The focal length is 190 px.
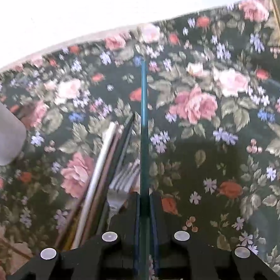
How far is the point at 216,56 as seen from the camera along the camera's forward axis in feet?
0.905

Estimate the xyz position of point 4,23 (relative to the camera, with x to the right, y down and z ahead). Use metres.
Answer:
(-0.302, -0.266, 0.297)

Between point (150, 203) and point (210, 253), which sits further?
point (150, 203)

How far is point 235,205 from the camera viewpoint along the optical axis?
0.537 ft

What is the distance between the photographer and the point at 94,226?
188mm

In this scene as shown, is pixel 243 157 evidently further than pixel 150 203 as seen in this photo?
Yes

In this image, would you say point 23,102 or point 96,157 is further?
point 23,102

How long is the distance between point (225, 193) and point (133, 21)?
0.325m

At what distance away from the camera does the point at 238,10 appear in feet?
0.716

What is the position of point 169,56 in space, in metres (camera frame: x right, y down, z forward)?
(0.049, -0.138, 0.298)

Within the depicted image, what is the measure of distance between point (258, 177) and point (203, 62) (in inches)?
7.64

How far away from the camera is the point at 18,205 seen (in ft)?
0.733

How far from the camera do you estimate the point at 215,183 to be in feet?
0.582

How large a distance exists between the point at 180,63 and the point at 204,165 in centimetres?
17.5

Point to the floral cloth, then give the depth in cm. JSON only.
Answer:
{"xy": [241, 138], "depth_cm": 19.9}

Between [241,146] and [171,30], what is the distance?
0.758 ft

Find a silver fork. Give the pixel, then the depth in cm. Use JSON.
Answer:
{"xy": [123, 182], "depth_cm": 20.6}

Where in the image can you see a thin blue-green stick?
(143,119)

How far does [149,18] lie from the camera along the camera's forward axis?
309 mm

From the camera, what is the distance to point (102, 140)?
24.4 cm
